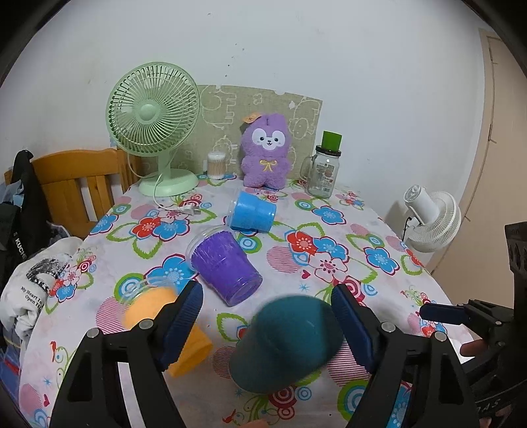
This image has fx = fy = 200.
Q: To focus on the white fan at (x=438, y=213) instead of the blue cup at (x=249, y=213), should a photographer set the lens farther or nearer?
A: Farther
Q: If the white fan at (x=438, y=213) and the blue cup at (x=249, y=213) were packed into a tray keeping their left-to-right order from the photo, which end would the white fan at (x=438, y=213) go in, left or right?
A: Right
Q: Which side, right or left, should the arm veer to avoid clipping the green fan at (x=152, y=109)?
A: Right
Q: Suppose the robot is aiming for the blue cup at (x=249, y=213) but is positioned above the white fan at (x=438, y=213) by mistake. To fix this, should it move right or left?
A: Left
Q: Suppose a depth-based mist overlay is applied to the picture. Which of the blue cup at (x=249, y=213) or the purple cup at (x=214, y=254) would be hidden more by the mist?
A: The blue cup
Q: If they were exactly equal in size, which would fill more of the frame: the white fan at (x=438, y=213) or the green fan at (x=152, y=109)?
A: The green fan
